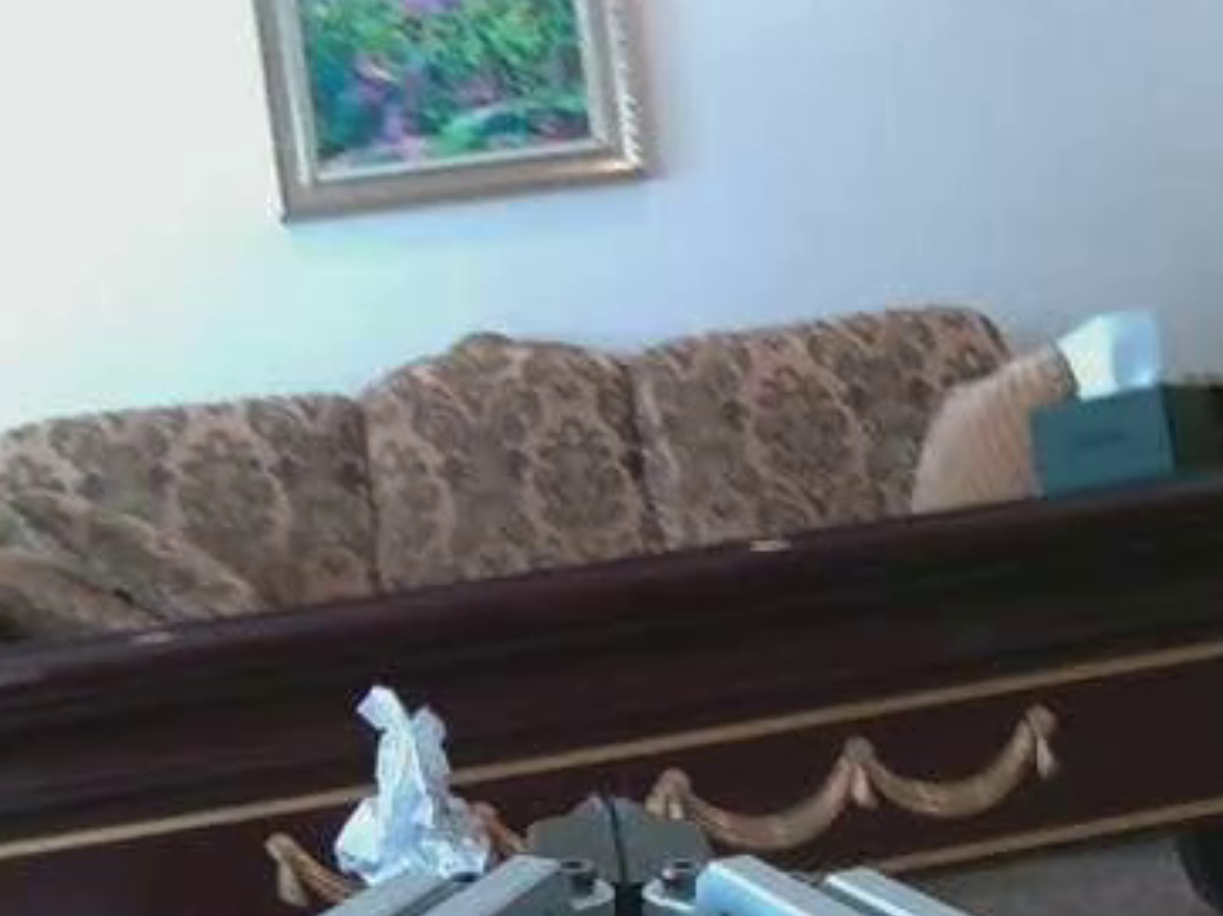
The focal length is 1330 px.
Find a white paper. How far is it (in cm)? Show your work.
Position in the image: (1113, 356)
Opposite edges: (1068, 362), (1158, 343)
Span in pixels = √((1158 − 1068)² + (362 − 343)²) = 92 px
Physical span ≈ 7.9 cm
Distance = focal length × physical span / span in pixels = 1330 × 7.9 / 92 = 114.2 cm
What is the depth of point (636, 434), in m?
2.609
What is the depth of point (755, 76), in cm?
296.3
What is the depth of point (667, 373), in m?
2.617
